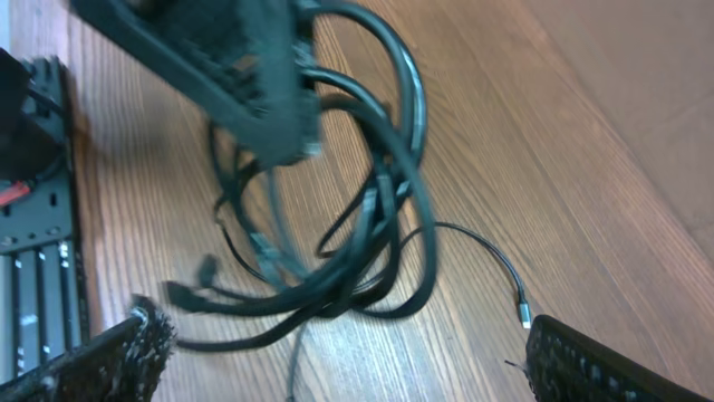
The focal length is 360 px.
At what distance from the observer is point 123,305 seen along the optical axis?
0.37m

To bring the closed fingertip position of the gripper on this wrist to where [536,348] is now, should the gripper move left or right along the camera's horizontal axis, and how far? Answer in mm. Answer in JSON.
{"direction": "right", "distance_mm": 46}

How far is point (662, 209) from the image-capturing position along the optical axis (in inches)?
20.14

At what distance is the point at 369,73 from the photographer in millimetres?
540

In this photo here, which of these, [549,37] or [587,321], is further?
[549,37]

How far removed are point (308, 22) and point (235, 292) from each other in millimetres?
331

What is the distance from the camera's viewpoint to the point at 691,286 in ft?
1.53

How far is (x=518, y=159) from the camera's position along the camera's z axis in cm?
51.2

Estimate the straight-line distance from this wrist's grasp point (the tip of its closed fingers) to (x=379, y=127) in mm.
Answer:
54

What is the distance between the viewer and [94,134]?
43.8 centimetres

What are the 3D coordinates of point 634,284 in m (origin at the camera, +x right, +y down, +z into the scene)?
(0.356, 0.108, 0.457)

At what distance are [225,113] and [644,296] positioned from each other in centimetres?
55.0

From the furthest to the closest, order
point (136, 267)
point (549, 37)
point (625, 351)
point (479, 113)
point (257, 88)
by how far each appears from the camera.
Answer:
point (549, 37)
point (479, 113)
point (625, 351)
point (136, 267)
point (257, 88)

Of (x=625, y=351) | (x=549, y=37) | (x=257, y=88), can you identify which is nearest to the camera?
(x=257, y=88)

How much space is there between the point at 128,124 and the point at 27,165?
118 millimetres

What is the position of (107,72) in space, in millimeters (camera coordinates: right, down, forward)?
(-327, -169, 477)

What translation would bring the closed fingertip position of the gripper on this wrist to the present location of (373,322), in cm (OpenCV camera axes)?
(2.1, 9.9, 30.0)

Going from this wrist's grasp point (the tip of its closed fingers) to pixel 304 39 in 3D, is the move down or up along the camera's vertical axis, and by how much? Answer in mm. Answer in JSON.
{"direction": "up", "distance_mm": 85}

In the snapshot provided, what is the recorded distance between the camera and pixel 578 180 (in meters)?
0.51

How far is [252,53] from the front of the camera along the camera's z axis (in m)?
0.10

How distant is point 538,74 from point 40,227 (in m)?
0.70

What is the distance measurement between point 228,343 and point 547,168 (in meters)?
0.47

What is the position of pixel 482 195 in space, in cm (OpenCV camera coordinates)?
(16.9, -0.4, 47.9)

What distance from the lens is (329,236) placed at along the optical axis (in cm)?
42.2

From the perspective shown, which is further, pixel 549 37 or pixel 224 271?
pixel 549 37

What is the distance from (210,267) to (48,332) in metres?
0.15

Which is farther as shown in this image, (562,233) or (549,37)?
(549,37)
